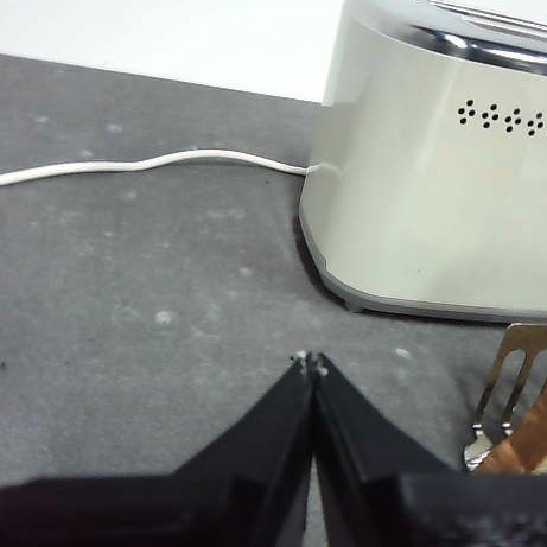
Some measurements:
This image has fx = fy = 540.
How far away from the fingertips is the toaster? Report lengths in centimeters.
About 21.1 centimeters.
